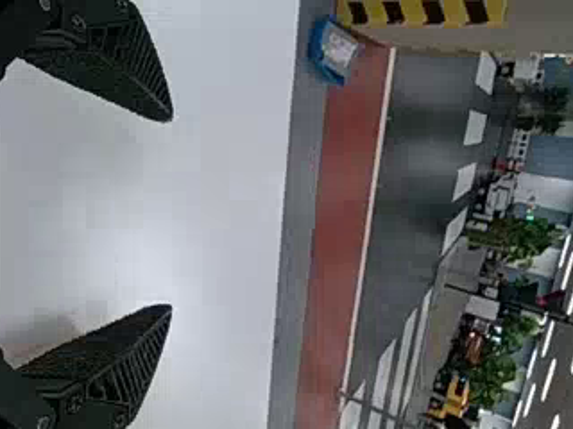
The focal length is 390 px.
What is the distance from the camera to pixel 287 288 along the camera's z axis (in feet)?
7.25

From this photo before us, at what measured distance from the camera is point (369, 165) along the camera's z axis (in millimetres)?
2857

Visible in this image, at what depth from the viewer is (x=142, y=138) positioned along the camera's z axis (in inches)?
11.26

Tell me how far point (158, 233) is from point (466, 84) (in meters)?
5.84

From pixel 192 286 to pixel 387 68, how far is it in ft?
9.00

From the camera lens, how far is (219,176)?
0.36 meters

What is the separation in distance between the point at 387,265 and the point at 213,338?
3.65 meters

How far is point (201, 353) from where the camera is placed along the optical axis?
0.39 meters

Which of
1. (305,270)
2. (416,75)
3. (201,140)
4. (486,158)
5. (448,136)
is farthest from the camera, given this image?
(486,158)

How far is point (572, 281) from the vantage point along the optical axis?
30.810 ft

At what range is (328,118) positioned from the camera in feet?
7.14

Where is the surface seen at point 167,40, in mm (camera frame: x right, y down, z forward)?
(-84, -124, 283)

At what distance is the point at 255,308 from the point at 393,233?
3.50m

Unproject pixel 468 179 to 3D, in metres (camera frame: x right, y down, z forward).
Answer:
(3.477, -0.669, 7.111)

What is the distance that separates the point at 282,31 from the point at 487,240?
28.067ft

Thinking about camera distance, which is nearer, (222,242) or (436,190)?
(222,242)

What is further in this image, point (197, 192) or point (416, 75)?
point (416, 75)

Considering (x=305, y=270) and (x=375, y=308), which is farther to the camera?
(x=375, y=308)

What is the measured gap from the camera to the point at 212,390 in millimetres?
422

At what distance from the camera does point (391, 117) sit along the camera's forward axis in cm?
302.4

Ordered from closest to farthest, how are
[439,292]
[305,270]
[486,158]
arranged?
[305,270], [439,292], [486,158]

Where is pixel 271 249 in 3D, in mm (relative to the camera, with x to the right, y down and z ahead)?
(-16, 40, 452)

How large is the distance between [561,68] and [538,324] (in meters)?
8.20
